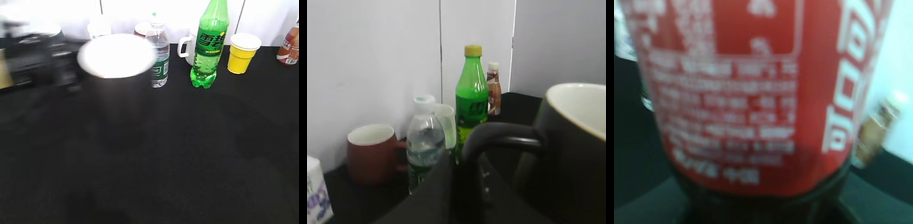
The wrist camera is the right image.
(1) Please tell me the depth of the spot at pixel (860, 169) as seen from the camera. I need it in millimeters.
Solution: 465 mm
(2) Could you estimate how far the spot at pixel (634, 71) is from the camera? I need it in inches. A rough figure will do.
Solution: 21 in
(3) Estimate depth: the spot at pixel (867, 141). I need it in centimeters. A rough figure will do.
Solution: 51 cm
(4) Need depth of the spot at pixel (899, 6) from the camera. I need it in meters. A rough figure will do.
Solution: 0.40 m
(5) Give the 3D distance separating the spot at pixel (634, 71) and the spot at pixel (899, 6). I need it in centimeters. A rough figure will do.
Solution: 55 cm
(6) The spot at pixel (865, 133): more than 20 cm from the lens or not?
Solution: yes
